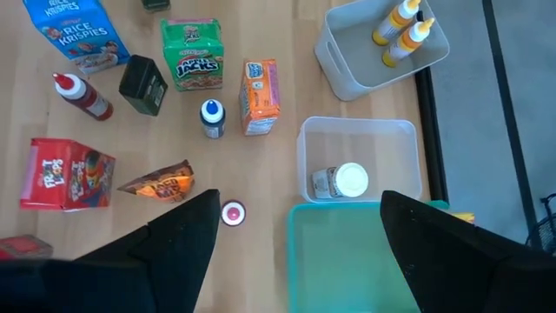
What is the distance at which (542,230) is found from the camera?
1462mm

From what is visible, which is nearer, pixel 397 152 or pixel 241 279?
pixel 241 279

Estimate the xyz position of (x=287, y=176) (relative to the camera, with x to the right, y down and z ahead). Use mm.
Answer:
(17, 36, 464)

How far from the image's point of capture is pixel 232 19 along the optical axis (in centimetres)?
49.3

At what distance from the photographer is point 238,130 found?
461 mm

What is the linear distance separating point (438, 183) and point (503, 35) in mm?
1855

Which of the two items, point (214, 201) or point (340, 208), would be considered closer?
point (214, 201)

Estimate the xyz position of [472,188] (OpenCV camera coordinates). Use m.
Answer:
(1.037, 0.178, 1.488)

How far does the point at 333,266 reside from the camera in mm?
452

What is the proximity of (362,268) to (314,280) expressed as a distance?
84mm

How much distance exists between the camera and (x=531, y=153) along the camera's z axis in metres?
1.610

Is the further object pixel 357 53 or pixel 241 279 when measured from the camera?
pixel 357 53

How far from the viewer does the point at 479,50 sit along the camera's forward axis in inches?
66.01

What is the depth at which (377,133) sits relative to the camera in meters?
0.497

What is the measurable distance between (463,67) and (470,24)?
11.99 inches

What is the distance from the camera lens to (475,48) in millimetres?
1673

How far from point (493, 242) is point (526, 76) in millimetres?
2269

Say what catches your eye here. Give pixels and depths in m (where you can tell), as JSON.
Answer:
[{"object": "white lid", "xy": [340, 182], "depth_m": 0.363}, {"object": "clear plastic bin", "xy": [408, 140]}, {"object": "teal tray", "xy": [347, 262], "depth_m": 0.457}]
